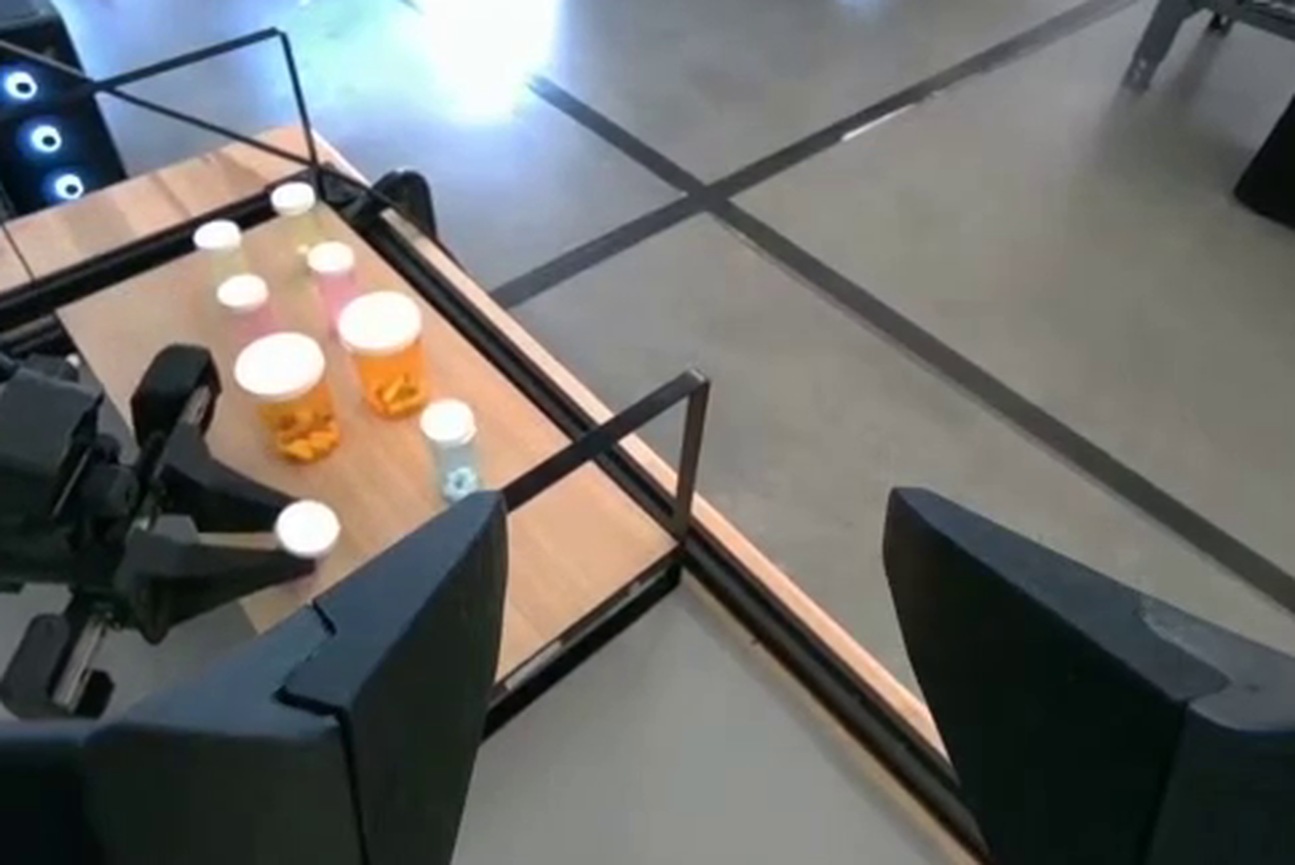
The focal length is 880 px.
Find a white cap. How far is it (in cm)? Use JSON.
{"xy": [279, 365], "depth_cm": 46.0}
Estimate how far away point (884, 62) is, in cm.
267.0
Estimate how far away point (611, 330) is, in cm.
184.1
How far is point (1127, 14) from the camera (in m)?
2.919
